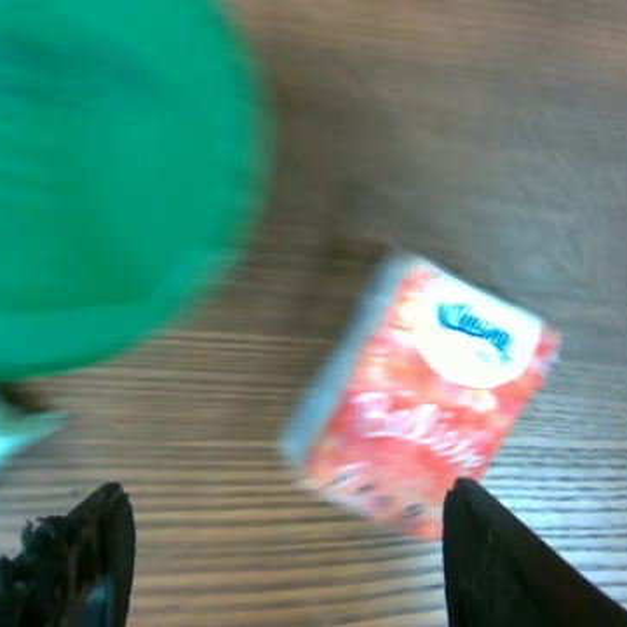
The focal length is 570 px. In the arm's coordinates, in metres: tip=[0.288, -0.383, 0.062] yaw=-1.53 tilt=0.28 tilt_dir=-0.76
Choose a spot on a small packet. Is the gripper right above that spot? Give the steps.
Small packet: at (443, 357)
Where the gripper would land: (239, 367)
Offset right in the picture ~ 0.047 m
Offset up in the picture ~ 0.011 m
Picture right, in the arm's axes = (cos(yaw), sin(yaw)) = (cos(-1.53), sin(-1.53)) = (0.041, -0.999)
Picture up, in the arm's axes = (-sin(yaw), cos(yaw)) = (0.999, 0.041)
Move = offset right * picture right + offset up * picture up = 0.047 * (0.041, -0.999) + 0.011 * (0.999, 0.041) = (0.013, -0.047) m
Target = tip + move = (0.288, -0.383) + (0.013, -0.047) = (0.301, -0.430) m
Distance to move = sqrt(0.013**2 + (-0.047)**2) = 0.049 m
Lined up (within 0.02 m)? 0.049 >= 0.02, so no
